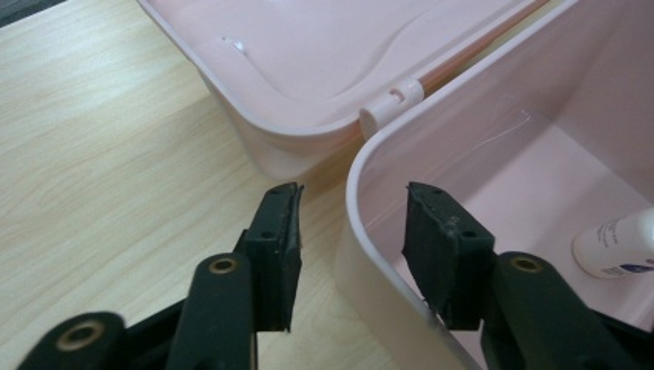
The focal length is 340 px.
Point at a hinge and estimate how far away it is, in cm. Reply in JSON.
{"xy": [394, 105], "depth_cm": 9.9}
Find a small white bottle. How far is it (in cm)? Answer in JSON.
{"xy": [617, 245], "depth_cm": 18.4}
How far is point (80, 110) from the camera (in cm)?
23.9
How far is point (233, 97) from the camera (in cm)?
10.9
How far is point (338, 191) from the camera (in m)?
0.23
